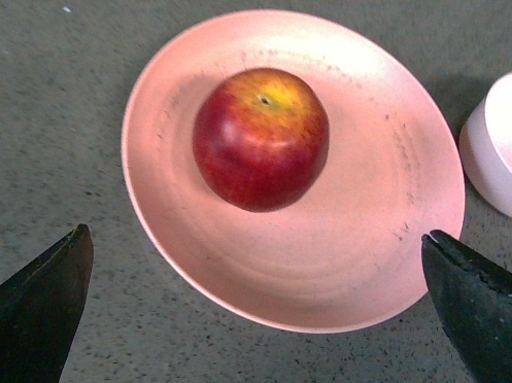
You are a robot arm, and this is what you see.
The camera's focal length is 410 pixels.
Q1. How far would the fingers have to move in a straight line to touch the apple, in cm? Just the number.
A1. 11.4

Q2. How far does the hand need to go straight ahead to be even with the plate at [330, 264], in cm? Just the number.
A2. 11.0

Q3. How do I reposition the tool tip sideways and up or down so it's aimed at the plate, in cm? Just the number. Use signs: + is left and up.
A3. (-6.3, -11.7)

Q4. If I wanted my jaws lined up with the bowl at [503, 134], how far would I slide sideways, in cm? Just the number. Use signs: + is left.
A4. -21.9

Q5. Given the gripper's current pointing direction, how far ahead of the fingertips is the bowl at [503, 134], in cm? Just the number.
A5. 21.1

